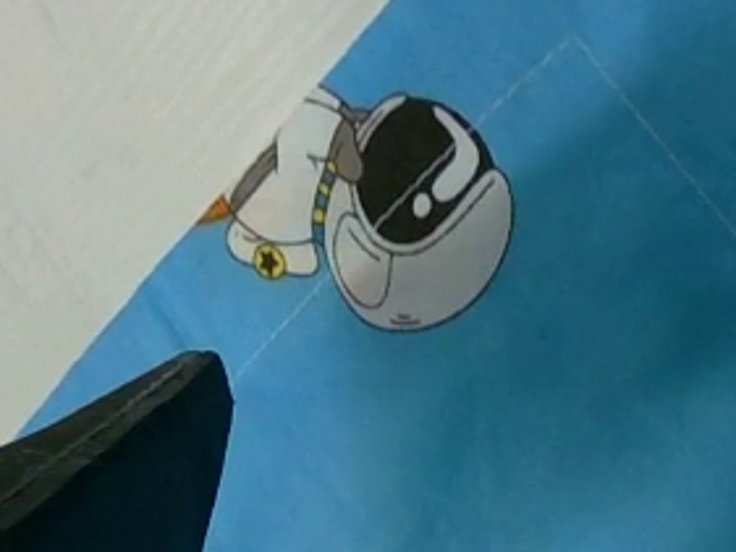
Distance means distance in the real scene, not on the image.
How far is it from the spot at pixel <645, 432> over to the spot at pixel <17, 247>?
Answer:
roughly 13.4 centimeters
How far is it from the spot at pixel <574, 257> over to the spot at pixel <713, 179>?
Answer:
roughly 2.4 centimeters
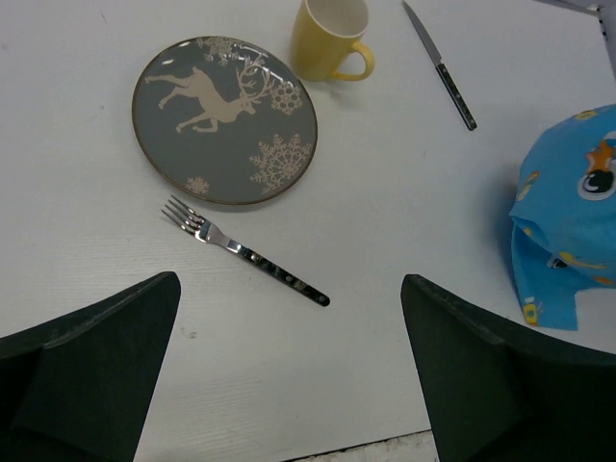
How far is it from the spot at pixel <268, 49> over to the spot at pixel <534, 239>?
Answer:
roughly 40.9 centimeters
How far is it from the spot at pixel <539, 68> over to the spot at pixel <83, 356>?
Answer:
roughly 81.1 centimeters
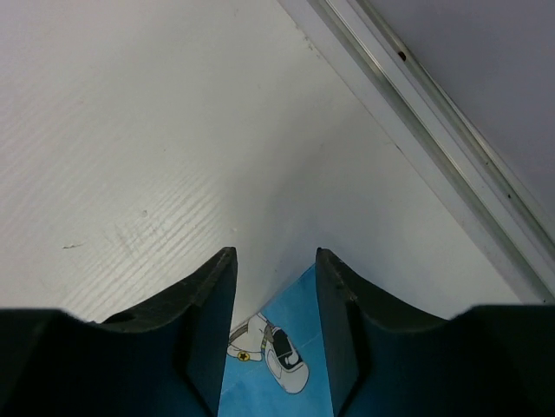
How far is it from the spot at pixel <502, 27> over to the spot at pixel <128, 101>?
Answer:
roughly 19.9 centimeters
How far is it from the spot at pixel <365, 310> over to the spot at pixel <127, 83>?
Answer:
roughly 17.3 centimeters
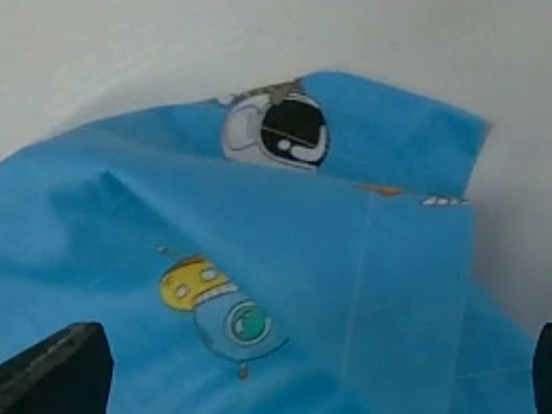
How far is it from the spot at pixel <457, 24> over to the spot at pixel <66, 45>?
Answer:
roughly 13.8 centimeters
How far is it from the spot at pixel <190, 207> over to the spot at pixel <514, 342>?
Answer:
roughly 10.3 centimeters
